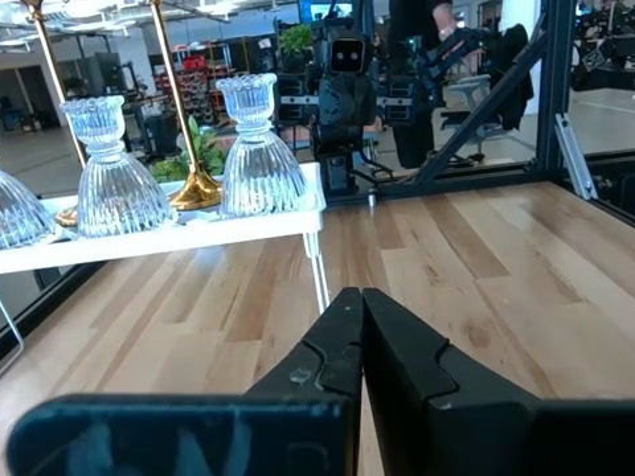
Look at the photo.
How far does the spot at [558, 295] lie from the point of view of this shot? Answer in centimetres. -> around 41.4 centimetres
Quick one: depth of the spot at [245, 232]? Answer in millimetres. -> around 280 millimetres
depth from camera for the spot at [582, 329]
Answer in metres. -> around 0.363 metres
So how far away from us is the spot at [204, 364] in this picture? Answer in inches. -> around 15.6 inches
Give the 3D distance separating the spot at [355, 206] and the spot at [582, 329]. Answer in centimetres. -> around 43.6 centimetres
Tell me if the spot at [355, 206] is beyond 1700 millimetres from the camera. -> no
